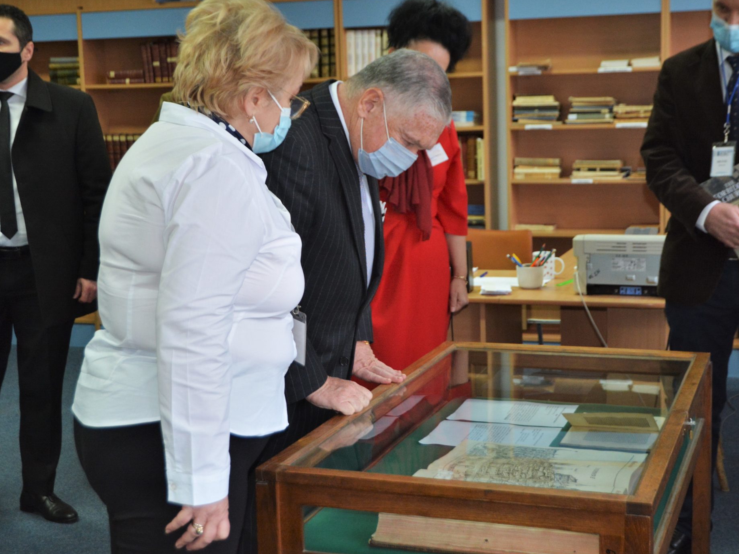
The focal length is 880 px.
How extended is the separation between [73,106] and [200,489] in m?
2.26

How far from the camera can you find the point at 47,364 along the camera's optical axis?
10.4ft

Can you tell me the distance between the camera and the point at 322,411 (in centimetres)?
178

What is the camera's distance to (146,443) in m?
1.36

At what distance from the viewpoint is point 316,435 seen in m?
1.50

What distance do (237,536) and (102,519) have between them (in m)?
2.05

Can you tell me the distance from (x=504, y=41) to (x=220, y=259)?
5.05m

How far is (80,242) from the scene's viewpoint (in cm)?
320

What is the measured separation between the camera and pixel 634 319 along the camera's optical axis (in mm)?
3536

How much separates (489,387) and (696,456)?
17.3 inches

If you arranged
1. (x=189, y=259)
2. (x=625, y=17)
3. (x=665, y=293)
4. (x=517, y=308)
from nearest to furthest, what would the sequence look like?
(x=189, y=259) → (x=665, y=293) → (x=517, y=308) → (x=625, y=17)

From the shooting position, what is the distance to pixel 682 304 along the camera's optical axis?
8.59 feet

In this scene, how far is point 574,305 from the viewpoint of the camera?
11.6 feet

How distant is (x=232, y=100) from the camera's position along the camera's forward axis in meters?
1.37

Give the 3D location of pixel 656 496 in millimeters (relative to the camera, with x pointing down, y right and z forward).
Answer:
(294, 384, 1183)

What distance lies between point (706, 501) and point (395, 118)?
1.15 m

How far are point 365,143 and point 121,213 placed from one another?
0.74 metres

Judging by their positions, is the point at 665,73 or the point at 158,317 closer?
the point at 158,317

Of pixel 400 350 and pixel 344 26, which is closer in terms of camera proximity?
pixel 400 350

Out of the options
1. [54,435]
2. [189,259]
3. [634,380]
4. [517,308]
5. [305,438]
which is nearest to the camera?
[189,259]

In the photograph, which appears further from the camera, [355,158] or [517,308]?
[517,308]

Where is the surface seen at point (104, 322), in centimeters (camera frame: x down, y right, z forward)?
(7, -41, 137)

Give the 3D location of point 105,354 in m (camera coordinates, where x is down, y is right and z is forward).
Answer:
(0.12, -0.41, 1.36)
